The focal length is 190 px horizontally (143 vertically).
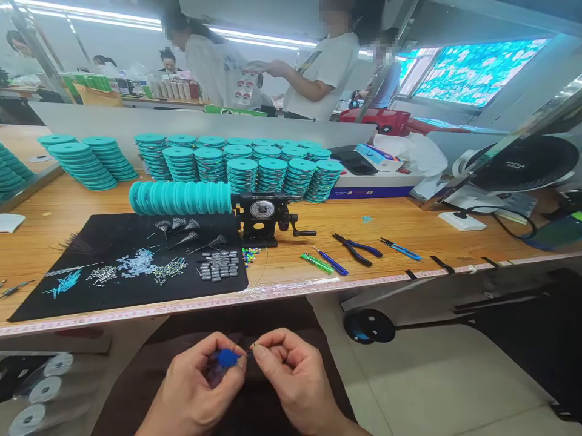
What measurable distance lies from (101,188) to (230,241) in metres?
0.489

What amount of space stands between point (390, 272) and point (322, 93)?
1159 mm

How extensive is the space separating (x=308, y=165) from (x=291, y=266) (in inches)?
14.44

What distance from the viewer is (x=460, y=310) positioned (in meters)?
1.356

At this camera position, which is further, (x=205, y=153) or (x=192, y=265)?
(x=205, y=153)

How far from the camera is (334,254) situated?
0.478 metres

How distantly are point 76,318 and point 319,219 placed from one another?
0.568 m

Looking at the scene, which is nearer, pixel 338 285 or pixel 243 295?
pixel 243 295

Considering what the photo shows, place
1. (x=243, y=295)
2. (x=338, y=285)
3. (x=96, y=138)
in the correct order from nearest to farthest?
(x=243, y=295), (x=338, y=285), (x=96, y=138)

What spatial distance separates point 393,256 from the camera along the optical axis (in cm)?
51.3

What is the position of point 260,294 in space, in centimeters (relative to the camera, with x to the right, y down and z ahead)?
(-6.0, 19.1, 35.6)

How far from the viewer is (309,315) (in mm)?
548

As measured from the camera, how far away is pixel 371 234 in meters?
0.571

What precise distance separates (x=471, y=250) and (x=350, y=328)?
0.796 m

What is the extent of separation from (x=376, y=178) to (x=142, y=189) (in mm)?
656

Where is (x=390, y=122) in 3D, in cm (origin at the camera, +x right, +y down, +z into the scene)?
(49.5, -64.8, 103.1)

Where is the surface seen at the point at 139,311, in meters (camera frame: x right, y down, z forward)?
(-0.252, 0.206, 0.288)

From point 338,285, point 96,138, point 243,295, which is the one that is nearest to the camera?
point 243,295

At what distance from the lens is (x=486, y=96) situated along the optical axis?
188.1 centimetres

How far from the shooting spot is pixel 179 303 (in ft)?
1.021

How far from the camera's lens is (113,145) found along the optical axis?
1.550 feet

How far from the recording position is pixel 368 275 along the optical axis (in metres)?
0.448
